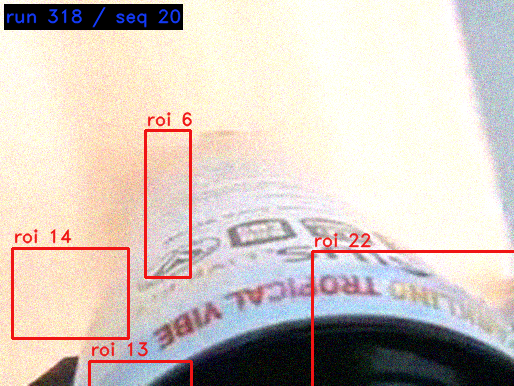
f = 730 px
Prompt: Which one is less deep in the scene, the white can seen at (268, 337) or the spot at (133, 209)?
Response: The white can seen at (268, 337)

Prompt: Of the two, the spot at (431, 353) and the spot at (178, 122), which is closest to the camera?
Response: The spot at (431, 353)

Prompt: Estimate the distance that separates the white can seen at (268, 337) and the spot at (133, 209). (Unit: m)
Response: 0.161 meters

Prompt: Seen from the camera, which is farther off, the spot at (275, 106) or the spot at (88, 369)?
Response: The spot at (275, 106)

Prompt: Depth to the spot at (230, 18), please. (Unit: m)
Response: 0.241 meters

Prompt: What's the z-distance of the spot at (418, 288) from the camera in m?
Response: 0.077 meters

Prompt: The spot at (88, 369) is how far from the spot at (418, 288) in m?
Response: 0.038 meters

